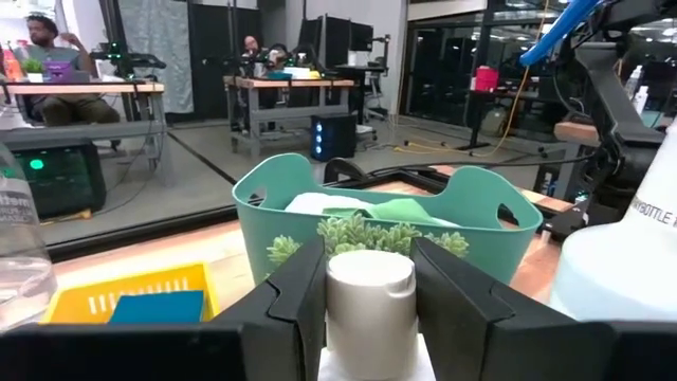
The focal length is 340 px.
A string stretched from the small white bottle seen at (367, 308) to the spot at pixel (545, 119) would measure 15 feet.
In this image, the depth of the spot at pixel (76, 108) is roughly 9 feet.
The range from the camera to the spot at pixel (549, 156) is 13 feet.
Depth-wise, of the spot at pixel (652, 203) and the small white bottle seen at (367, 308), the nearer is the small white bottle seen at (367, 308).
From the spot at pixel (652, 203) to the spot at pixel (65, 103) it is 12 feet.
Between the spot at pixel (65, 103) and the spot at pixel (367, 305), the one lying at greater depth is the spot at pixel (65, 103).
